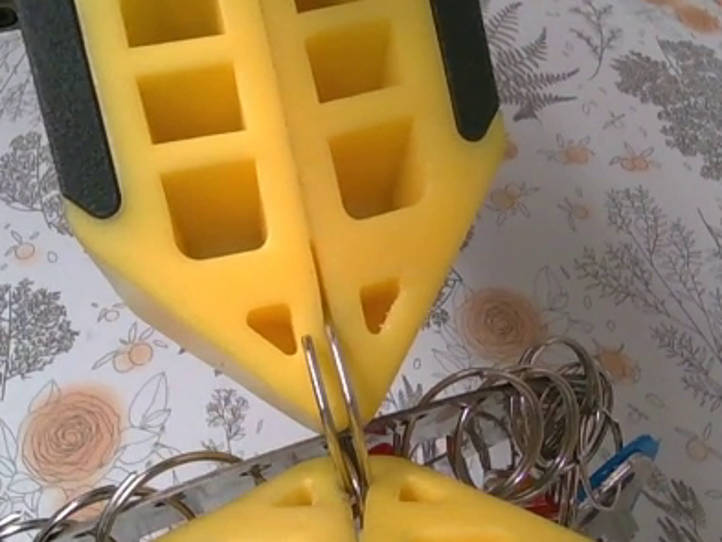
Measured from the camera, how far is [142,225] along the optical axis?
77mm

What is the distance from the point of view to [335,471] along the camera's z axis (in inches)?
3.39

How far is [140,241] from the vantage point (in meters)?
0.077

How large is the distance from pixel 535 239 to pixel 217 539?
32.2 centimetres

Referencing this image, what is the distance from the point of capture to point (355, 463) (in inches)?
3.38

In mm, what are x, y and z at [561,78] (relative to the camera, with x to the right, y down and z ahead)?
(127, -123, 450)

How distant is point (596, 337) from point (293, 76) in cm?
29.6

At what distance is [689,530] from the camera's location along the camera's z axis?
0.980ft

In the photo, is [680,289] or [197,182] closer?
[197,182]

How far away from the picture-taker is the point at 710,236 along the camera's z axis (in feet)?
1.274

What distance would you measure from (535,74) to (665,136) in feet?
0.286

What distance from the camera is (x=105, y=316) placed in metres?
0.323

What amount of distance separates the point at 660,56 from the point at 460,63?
448 millimetres

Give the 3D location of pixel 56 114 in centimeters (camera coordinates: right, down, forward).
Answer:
(-3.3, -1.7, 7.5)

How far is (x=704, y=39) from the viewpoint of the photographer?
1.602 feet

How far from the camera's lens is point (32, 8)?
0.244 feet

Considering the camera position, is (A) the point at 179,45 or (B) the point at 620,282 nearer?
(A) the point at 179,45

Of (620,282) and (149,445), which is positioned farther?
(620,282)

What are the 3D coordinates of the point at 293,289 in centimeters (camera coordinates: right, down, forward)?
(-0.8, 0.2, 8.1)

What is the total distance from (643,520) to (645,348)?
0.268 feet

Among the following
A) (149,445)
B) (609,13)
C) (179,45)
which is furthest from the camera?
(609,13)

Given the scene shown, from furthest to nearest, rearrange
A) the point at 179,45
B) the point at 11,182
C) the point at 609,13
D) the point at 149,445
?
the point at 609,13 > the point at 11,182 > the point at 149,445 > the point at 179,45

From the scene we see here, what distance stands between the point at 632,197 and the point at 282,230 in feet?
1.174
